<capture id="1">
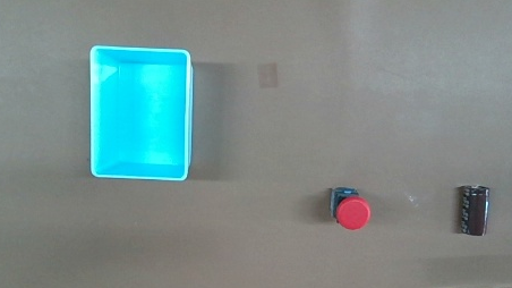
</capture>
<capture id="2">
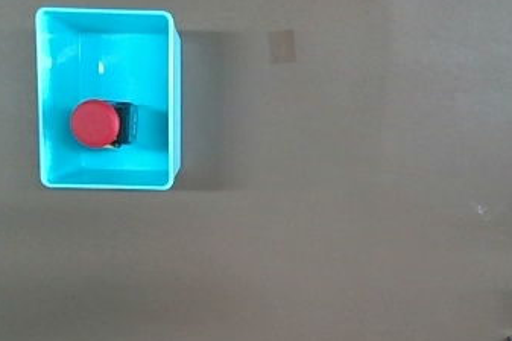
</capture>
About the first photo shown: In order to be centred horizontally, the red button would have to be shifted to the left.
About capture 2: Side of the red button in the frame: left.
